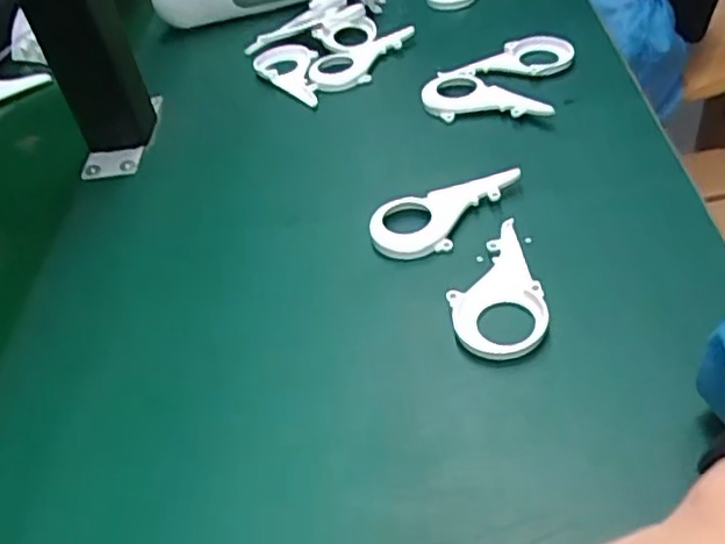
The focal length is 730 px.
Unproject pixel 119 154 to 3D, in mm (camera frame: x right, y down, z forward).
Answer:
(-168, -82, 503)

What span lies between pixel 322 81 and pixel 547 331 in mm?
281

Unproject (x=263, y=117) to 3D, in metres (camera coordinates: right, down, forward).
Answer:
(-0.073, -0.114, 0.536)

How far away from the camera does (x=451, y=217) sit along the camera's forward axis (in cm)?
41.0

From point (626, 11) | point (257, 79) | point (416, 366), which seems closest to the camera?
point (416, 366)

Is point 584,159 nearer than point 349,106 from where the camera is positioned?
Yes

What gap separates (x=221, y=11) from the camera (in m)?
0.644

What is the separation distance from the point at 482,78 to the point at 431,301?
21.6 centimetres

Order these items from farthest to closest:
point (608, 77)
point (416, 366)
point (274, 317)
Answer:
point (608, 77), point (274, 317), point (416, 366)

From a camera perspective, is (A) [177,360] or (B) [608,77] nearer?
(A) [177,360]

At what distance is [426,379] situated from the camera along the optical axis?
0.342 metres

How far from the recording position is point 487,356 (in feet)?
1.125

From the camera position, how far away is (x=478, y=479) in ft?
0.984

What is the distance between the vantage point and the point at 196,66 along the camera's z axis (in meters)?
0.582

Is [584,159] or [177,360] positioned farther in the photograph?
[584,159]

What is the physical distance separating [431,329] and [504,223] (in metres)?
0.082

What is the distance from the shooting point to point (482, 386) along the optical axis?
334 mm

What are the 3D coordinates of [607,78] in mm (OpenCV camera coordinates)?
(172, -136, 510)

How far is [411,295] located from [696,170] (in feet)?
2.281

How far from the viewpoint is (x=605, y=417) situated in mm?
314

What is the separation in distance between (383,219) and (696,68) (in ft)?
2.885

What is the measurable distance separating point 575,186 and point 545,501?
0.210 m

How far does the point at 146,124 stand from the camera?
1.712 feet
